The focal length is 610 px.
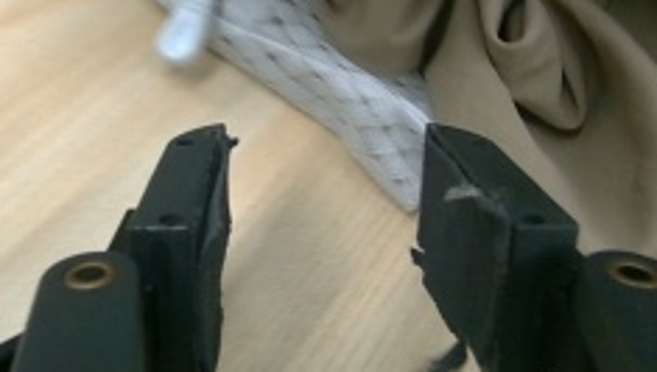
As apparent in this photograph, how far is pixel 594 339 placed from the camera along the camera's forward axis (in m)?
0.065

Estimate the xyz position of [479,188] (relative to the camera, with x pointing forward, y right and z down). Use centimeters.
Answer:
(8.3, 2.0, 0.0)

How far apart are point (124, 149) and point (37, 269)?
32 mm

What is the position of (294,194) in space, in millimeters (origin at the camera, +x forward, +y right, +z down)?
(140, -8, 2)

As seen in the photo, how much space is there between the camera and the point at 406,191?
135 mm

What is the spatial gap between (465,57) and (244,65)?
2.19 inches

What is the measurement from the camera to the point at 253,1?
0.154 metres

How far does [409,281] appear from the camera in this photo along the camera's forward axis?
13.6cm

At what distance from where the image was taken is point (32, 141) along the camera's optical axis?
0.132m

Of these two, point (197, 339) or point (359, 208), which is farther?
point (359, 208)

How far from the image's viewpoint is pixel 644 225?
0.142 m

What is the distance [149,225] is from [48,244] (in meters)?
0.063

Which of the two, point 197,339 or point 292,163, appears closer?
point 197,339

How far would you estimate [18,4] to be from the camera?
0.148 metres

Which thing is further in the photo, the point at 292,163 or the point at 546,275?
the point at 292,163

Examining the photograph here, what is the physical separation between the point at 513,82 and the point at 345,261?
6.1 cm

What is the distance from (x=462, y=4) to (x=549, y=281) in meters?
0.098

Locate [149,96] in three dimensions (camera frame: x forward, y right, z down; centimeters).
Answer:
(14.4, -4.4, -2.2)

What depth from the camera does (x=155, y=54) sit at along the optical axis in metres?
0.150

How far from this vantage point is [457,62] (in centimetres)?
15.3
